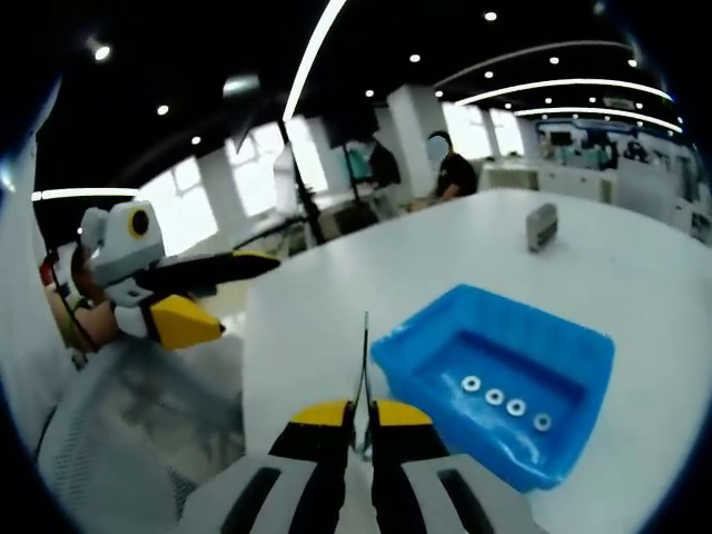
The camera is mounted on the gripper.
Distance between the spot at pixel [562, 308] and the blue container at [501, 377] please
Answer in inches.
about 5 inches
Check which of the spot at pixel [431, 280] and the blue container at [501, 377] is farther from the camera.
the spot at pixel [431, 280]
i need the depth for the spot at pixel [478, 359]
Answer in inches.
about 8 inches
What is the Euclidean distance between the spot at pixel [391, 114] and the spot at pixel [431, 280]? Answer in inches.
about 183 inches
In the actual world, the spot at pixel [414, 176] is how far from the spot at pixel [345, 299]? Answer in inches.
about 157 inches
Compute the depth of the spot at pixel [345, 299] in camera coordinates. Answer in inches.
about 15 inches
Depth to the spot at pixel [503, 348], please. Answer in inches.
about 7 inches
